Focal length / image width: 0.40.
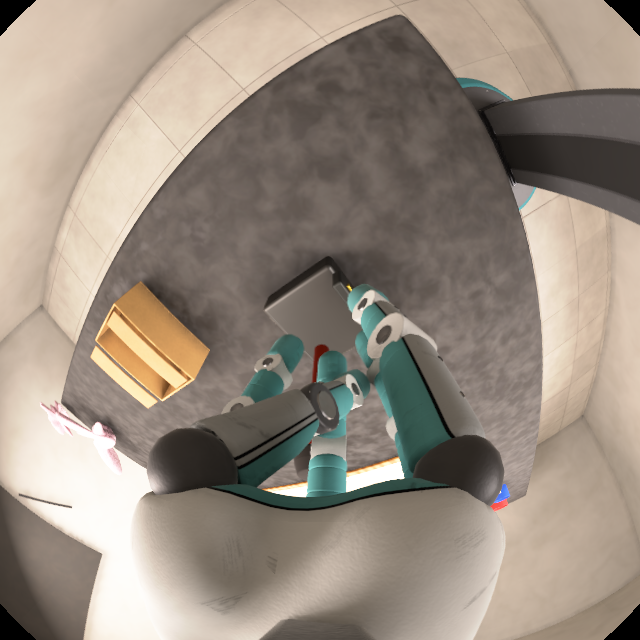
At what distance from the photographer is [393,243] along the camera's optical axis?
1.311ft

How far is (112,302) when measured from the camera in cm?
48.0

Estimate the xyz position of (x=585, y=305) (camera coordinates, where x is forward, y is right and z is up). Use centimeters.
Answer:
(119.7, 199.7, 10.9)

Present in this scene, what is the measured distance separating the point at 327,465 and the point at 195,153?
44.6cm

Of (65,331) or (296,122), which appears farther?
(65,331)

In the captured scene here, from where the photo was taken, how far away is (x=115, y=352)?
18.06 inches

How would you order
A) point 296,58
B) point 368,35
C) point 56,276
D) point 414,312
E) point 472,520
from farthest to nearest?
point 56,276 → point 296,58 → point 414,312 → point 368,35 → point 472,520

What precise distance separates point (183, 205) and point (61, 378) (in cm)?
227.3

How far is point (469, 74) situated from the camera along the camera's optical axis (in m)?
0.617

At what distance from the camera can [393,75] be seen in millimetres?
246

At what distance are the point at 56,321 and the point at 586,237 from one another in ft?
13.564

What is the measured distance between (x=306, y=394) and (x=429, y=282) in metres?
0.419

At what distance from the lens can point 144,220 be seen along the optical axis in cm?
37.9

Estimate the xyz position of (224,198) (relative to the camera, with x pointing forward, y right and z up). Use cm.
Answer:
(36.5, -15.4, 19.6)

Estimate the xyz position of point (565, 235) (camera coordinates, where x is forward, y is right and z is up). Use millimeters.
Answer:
(964, 1443, 497)

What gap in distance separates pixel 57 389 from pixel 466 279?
8.696 ft

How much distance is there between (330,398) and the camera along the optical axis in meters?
0.088

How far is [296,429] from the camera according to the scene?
6.3 cm

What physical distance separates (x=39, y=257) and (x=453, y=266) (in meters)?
2.271

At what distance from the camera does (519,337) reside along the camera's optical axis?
1.626ft

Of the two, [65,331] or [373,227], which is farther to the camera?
[65,331]

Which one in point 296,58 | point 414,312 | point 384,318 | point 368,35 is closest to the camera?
point 384,318

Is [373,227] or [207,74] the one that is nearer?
[373,227]
